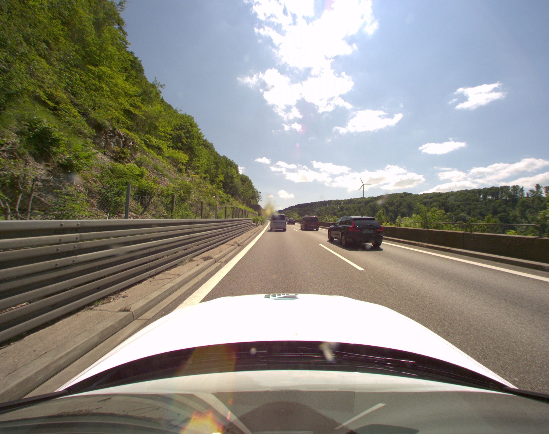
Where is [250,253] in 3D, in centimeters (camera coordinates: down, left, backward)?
(160, 121, -892)

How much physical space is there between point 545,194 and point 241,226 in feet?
58.8

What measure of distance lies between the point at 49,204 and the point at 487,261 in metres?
12.8

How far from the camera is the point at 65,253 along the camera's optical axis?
2886mm

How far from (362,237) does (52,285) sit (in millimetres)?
9725

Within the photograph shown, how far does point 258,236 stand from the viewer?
54.7 ft

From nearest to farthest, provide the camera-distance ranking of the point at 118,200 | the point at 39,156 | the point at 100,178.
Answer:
the point at 39,156 < the point at 118,200 < the point at 100,178

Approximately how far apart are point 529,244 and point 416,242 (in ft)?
14.7

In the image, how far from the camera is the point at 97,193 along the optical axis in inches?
269

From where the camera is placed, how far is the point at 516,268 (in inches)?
231

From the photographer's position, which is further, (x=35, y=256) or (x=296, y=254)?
(x=296, y=254)

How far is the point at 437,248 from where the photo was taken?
945 centimetres

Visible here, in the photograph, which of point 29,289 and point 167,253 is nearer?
point 29,289

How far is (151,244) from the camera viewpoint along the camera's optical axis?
470 centimetres

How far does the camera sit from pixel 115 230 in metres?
3.73

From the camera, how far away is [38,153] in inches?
204

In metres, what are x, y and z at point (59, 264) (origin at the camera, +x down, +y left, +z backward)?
(0.64, 2.90, -2.73)

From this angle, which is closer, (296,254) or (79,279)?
(79,279)

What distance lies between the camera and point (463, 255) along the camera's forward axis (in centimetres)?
780

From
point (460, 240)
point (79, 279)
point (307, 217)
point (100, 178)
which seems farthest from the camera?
point (307, 217)

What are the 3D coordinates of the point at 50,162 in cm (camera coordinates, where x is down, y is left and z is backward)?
(-140, 606, -547)

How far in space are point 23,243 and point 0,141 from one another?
4065 mm

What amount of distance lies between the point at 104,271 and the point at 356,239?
904cm
